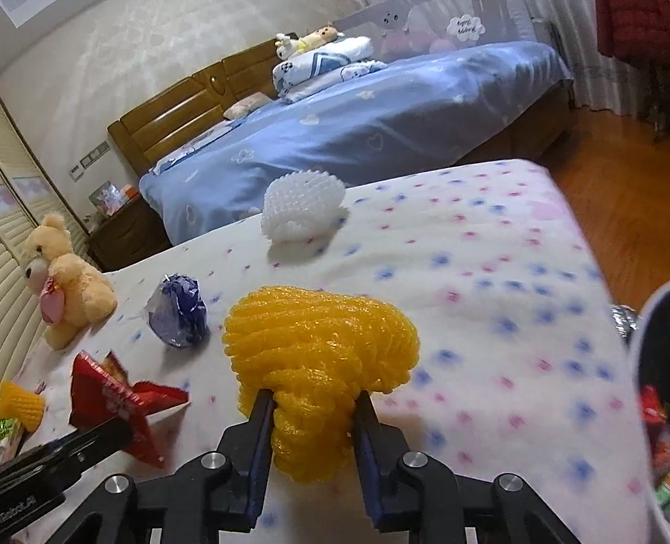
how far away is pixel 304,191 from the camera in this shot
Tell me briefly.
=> Looking through the camera, pixel 304,191 is about 28.2 cm away.
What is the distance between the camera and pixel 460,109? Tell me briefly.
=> The estimated depth of pixel 460,109 from the camera is 71.0 cm.
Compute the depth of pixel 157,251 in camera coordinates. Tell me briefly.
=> The estimated depth of pixel 157,251 from the camera is 202.1 cm.
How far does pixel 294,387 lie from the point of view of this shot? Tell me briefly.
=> Looking through the camera, pixel 294,387 is about 9.3 cm away.
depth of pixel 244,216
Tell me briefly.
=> The estimated depth of pixel 244,216 from the camera is 50.4 cm.
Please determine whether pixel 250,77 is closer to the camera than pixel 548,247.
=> no
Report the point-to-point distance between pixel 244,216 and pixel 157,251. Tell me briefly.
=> In the real scene, pixel 244,216 and pixel 157,251 are separated by 186.0 cm, point to point.
